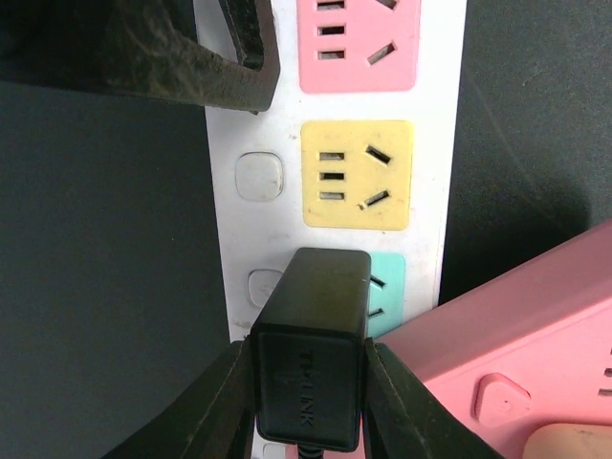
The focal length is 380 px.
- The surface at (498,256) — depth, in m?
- About 0.144 meters.
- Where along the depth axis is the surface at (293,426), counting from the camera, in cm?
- About 9.5 centimeters.
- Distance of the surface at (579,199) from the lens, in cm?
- About 13.1 centimeters.
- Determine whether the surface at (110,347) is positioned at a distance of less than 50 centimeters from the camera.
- Yes.
